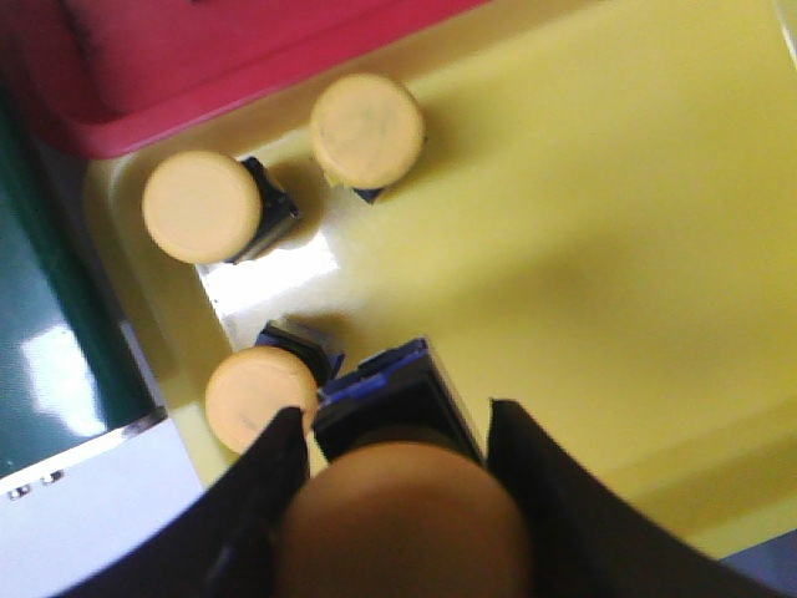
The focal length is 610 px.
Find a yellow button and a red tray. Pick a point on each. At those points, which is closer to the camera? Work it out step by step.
Yellow button: at (203, 208), depth ≈ 20.5 cm
Red tray: at (108, 75), depth ≈ 27.8 cm
Depths: 20.5 < 27.8
Closer to the camera: yellow button
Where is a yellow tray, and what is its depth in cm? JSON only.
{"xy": [585, 242], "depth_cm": 28.1}
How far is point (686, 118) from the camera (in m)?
0.277
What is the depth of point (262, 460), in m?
0.091
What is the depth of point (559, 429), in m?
0.288
